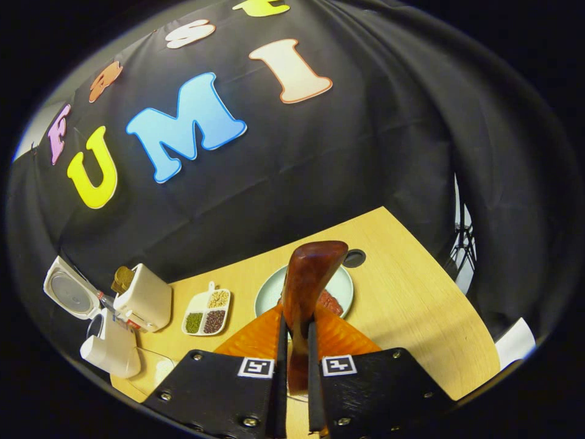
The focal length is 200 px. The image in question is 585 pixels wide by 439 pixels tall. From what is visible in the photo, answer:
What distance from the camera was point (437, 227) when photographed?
0.56 metres

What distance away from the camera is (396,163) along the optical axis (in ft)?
1.70

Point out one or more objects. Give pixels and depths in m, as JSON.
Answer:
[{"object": "plate", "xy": [269, 292], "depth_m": 0.387}, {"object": "wooden spoon", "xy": [306, 286], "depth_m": 0.092}]

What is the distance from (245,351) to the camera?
0.07 m

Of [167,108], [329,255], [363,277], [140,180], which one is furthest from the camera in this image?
[140,180]

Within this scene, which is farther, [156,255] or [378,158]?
[156,255]

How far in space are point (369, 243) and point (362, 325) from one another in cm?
21.2

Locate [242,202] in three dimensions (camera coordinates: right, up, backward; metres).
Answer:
(-0.145, 0.058, -0.562)

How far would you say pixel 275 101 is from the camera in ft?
1.45

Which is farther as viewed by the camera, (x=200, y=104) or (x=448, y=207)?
(x=448, y=207)

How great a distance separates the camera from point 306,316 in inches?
3.96

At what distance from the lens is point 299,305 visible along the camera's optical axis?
9.7 cm

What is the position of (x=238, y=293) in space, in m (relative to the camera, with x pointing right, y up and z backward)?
(-0.133, -0.205, -0.439)

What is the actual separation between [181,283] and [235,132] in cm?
58.4

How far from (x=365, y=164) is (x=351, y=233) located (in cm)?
23.8

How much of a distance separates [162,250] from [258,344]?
2.315 ft

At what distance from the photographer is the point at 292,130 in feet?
1.58

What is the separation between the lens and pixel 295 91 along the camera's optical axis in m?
0.43
